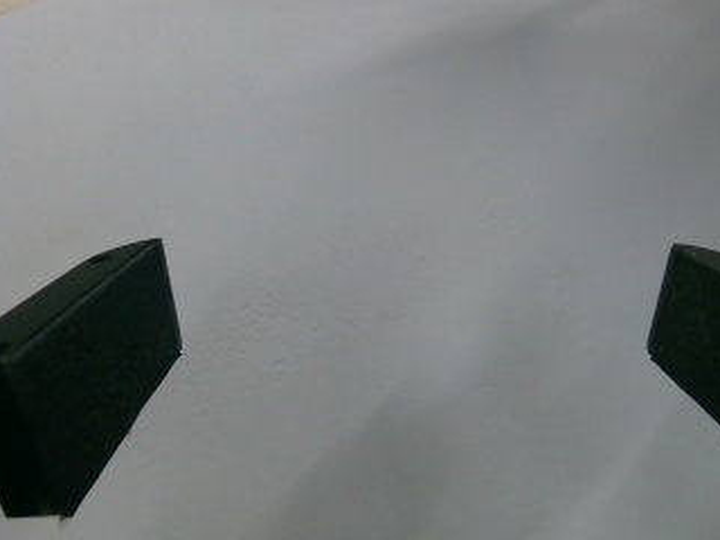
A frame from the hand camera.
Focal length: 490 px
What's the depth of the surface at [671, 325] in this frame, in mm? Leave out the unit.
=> 88
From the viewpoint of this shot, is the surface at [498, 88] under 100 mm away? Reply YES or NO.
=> NO
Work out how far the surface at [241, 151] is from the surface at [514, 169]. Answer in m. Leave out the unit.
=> 0.124
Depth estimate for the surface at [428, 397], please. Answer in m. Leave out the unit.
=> 0.153
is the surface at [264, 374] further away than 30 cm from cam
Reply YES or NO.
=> NO
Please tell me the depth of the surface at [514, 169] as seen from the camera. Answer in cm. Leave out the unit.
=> 20.2
